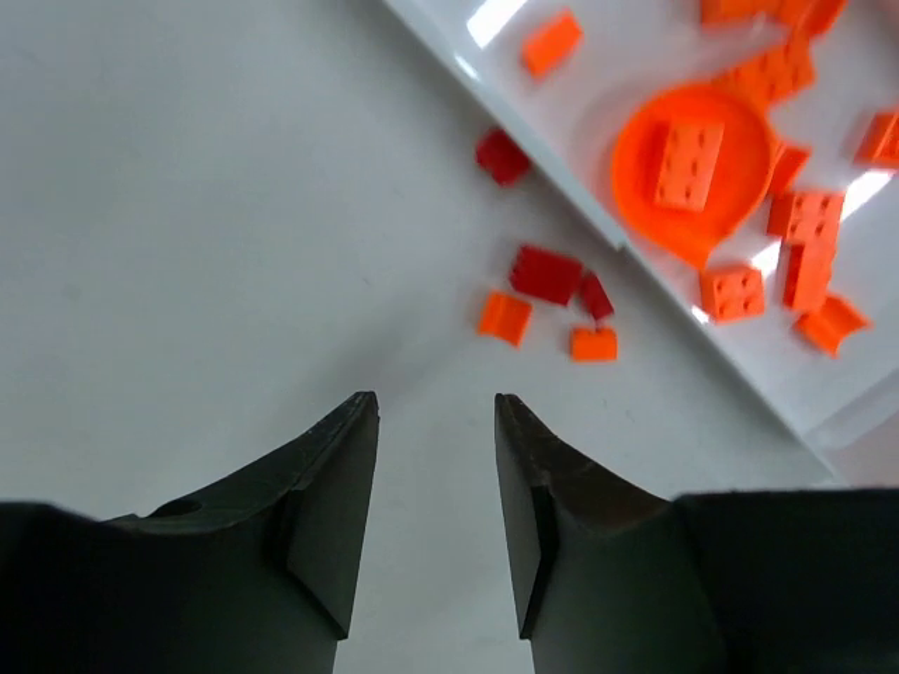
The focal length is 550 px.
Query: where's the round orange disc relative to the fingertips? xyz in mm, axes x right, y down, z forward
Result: (78, -52, 22)
